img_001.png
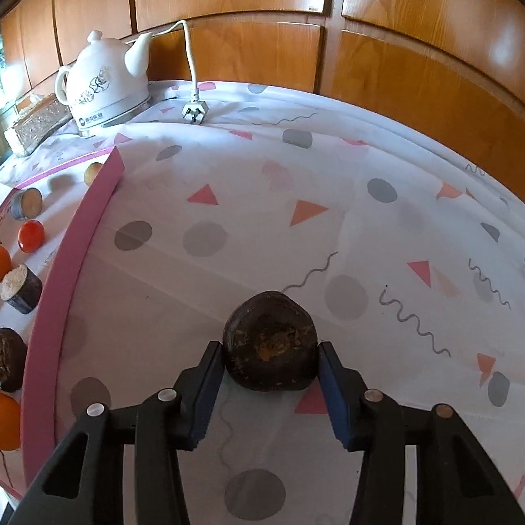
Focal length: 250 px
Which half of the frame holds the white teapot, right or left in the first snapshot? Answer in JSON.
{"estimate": "left"}

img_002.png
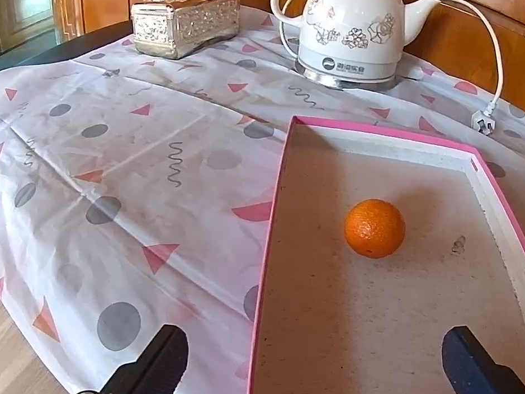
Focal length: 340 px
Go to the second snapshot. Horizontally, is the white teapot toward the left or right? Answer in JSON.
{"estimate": "right"}

